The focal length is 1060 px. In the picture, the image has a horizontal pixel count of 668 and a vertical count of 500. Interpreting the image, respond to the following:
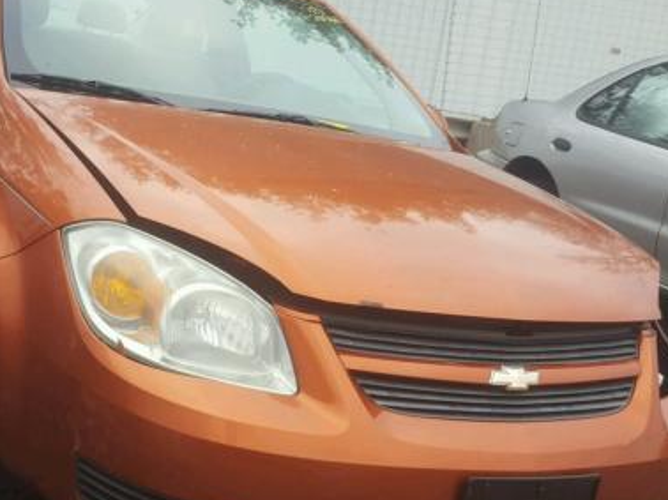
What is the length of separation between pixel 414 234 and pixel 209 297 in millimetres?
519

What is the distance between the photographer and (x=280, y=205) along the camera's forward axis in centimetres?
223

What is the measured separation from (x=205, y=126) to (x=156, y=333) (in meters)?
0.87

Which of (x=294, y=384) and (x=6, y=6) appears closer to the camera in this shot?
(x=294, y=384)

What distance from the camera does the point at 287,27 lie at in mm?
3521

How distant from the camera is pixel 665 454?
89.4 inches

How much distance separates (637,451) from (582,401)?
145 mm

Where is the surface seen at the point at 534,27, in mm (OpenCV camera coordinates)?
(1913, -2134, 10343)

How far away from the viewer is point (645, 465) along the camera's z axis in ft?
7.29

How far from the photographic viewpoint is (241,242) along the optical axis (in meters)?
2.04

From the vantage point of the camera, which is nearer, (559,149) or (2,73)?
(2,73)

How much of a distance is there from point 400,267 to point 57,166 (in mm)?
759

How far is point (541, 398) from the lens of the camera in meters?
2.16

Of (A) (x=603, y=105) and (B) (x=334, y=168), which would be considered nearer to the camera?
(B) (x=334, y=168)

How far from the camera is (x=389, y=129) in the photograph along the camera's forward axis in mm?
3305

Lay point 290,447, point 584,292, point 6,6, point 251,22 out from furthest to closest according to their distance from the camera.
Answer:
1. point 251,22
2. point 6,6
3. point 584,292
4. point 290,447

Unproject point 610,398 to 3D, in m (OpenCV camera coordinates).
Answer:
(0.58, 0.31, 2.28)

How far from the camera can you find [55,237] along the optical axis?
6.80 feet

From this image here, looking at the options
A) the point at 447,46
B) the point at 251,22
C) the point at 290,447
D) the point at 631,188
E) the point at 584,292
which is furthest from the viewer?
the point at 447,46

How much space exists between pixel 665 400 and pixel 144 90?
1.53 m

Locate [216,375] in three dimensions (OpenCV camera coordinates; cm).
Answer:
(-22, 23, 192)

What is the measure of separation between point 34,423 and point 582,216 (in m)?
1.57

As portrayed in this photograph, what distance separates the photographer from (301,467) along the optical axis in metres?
1.87
